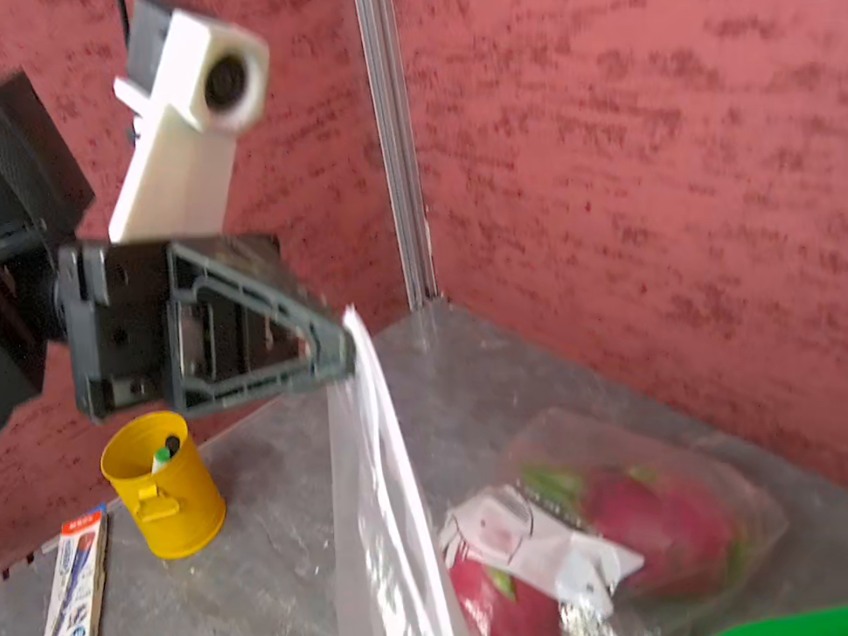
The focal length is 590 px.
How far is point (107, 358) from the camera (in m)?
0.220
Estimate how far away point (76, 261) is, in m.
0.211
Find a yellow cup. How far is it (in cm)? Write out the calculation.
Pixel: (176, 504)
Endpoints: (126, 505), (205, 466)
Size in the image = sqrt((205 - 126)^2 + (505 - 466)^2) = 88 px
Real size: about 8.4 cm
Depth = focal length * real size / size in the image = 590 * 8.4 / 88 = 56.3 cm
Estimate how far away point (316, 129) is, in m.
0.762
